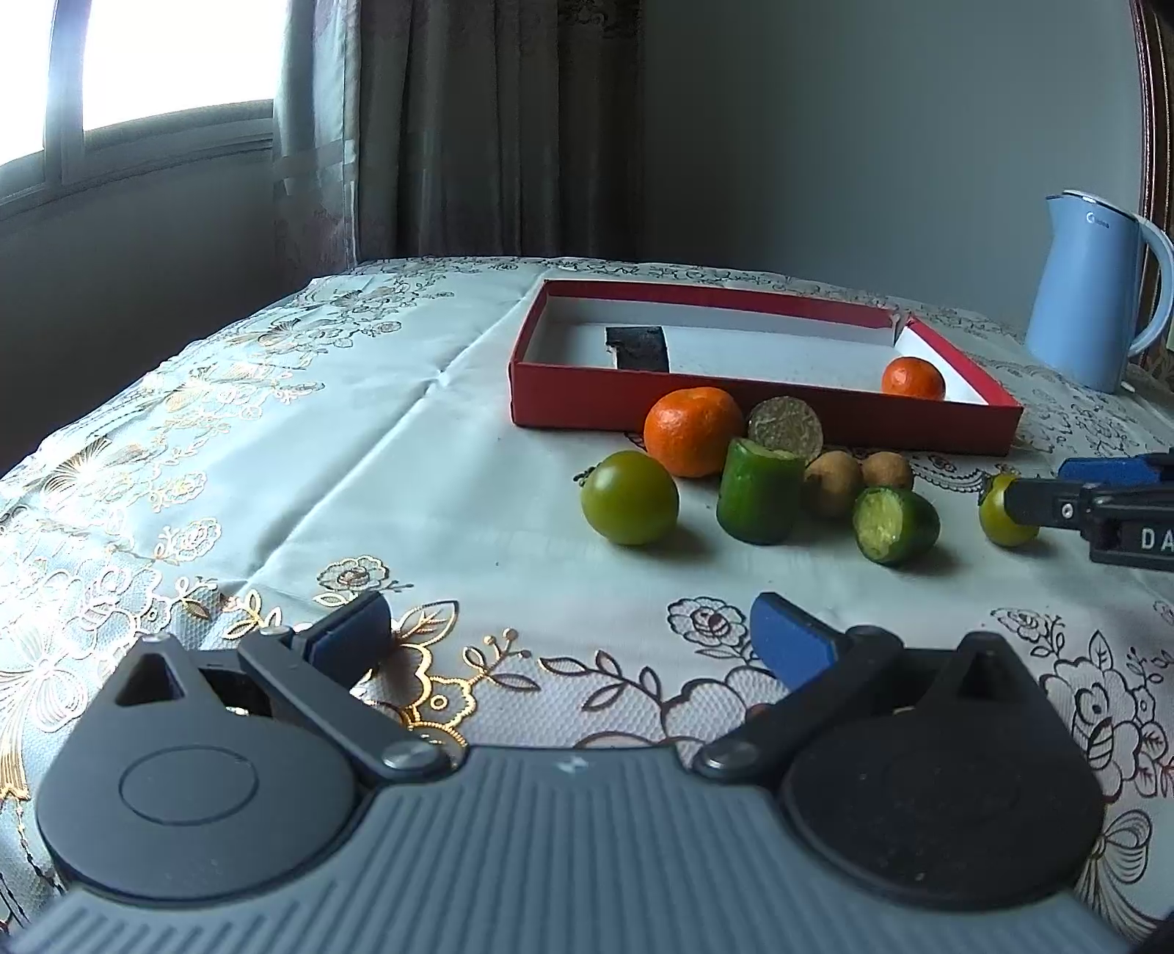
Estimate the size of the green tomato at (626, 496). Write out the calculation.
Real size ≈ 3.6 cm
Edges: (599, 463), (662, 538)
Size in pixels = √((662 − 599)² + (538 − 463)²) = 98 px
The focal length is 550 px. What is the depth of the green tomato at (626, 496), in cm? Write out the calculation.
Distance from the camera = focal length × real size / size in pixels = 550 × 3.6 / 98 = 20.2 cm
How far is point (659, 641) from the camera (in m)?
0.15
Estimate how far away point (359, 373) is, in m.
0.34
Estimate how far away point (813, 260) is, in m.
1.15
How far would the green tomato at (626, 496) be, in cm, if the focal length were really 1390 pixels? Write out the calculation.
Distance from the camera = focal length × real size / size in pixels = 1390 × 3.6 / 98 = 51.1 cm
